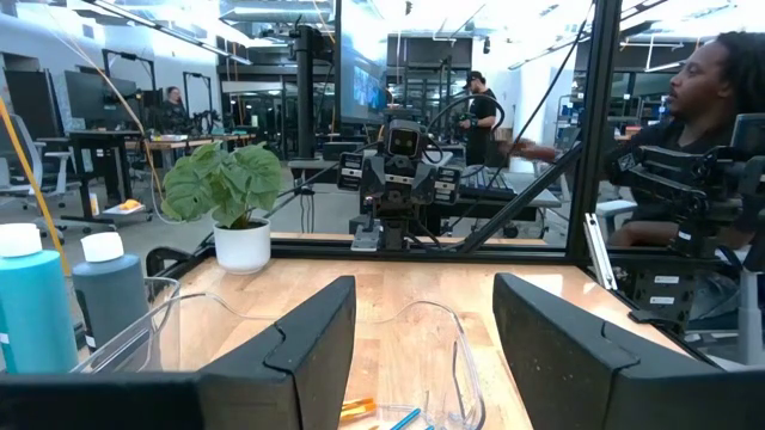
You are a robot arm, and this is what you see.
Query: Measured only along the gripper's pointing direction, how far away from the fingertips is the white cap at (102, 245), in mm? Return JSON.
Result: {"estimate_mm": 199}
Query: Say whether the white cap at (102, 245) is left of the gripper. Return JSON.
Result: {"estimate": true}
